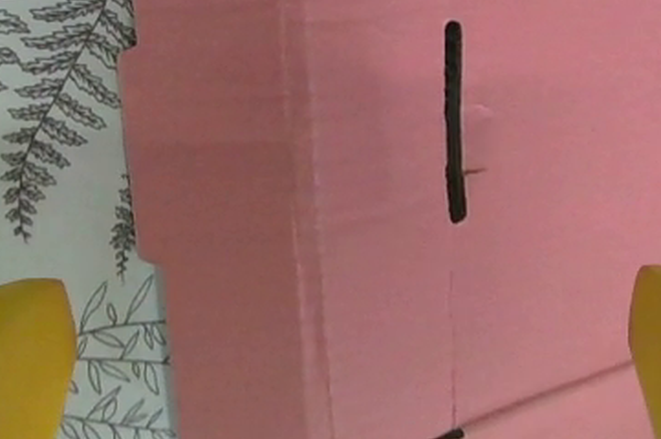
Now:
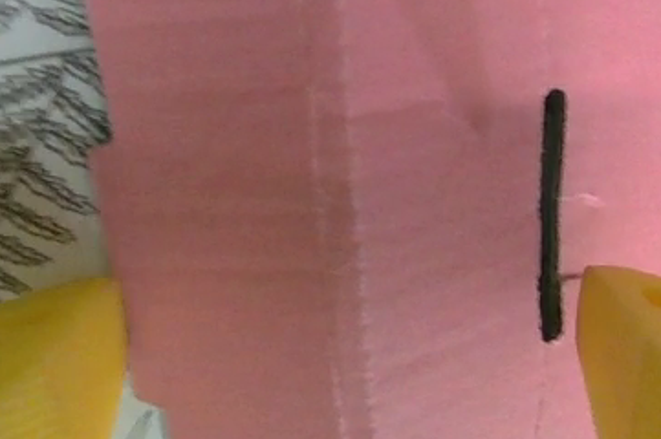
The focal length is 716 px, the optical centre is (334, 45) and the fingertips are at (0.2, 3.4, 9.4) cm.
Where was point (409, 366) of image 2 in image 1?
[350, 225]
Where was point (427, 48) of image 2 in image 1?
out of view
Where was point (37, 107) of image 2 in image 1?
[87, 22]
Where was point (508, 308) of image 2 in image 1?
[423, 189]
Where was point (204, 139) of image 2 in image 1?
[202, 42]
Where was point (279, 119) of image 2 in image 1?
[257, 25]
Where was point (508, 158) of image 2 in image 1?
[420, 68]
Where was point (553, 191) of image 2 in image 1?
[456, 101]
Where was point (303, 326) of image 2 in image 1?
[269, 185]
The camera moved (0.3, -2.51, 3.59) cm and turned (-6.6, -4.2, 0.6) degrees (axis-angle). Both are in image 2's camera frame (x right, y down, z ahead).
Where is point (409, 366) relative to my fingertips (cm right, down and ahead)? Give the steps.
Match in image 1: (350, 225)
Lens distortion: small
Without the rotation = (350, 225) rotated by (6.6, 4.2, -0.6) degrees = (403, 140)
Shift in y = 140 - 366 = -226 px
Pixels from centre = 140 - 45 = 95 px
Depth = (focal length × move down - pixels from centre × move ahead) / shift = (716 × (-2.51) - 95 × 3.59) / (-226) = (-1797.16 - 341.05) / (-226) = -2138.21 / (-226) = 9.5 cm
Right of the camera = (x - centre x) × depth / focal length = (409 - 334) × 9.5 / 716 = 1.0 cm
Down from the camera = (y - centre y) × depth / focal length = (366 - 45) × 9.5 / 716 = 4.3 cm
Offset = (right, down, depth) - fingertips = (1.0, 4.3, 9.5) - (0.2, 3.4, 9.4) = (0.8, 0.9, 0.1) cm
Between the fingers? yes
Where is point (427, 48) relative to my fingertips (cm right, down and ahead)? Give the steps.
Match in image 1: out of view, so can't triangulate
Depth ≈ 8.5 cm
Right of the camera = (x - centre x) × depth / focal length = (427 - 334) × 8.5 / 716 = 1.1 cm
Down from the camera = (y - centre y) × depth / focal length = (48 - 45) × 8.5 / 716 = 0.0 cm
Offset = (right, down, depth) - fingertips = (1.1, 0.0, 8.5) - (0.2, 3.4, 9.4) = (0.9, -3.4, -0.9) cm
Between the fingers? no
